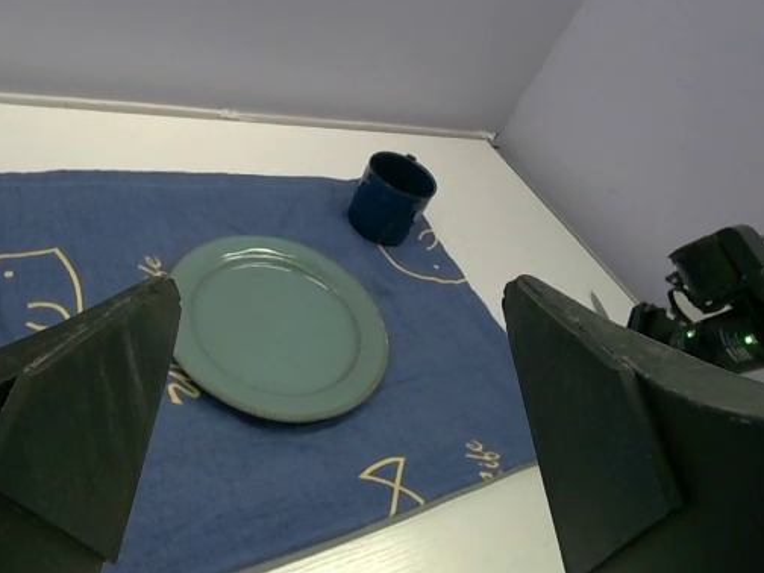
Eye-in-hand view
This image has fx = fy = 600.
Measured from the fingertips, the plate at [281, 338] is 0.422 metres away.
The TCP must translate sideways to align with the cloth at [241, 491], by 0.085 metres to the left.
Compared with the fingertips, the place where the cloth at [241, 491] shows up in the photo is lower.
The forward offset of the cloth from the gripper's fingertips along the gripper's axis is 0.036 metres.
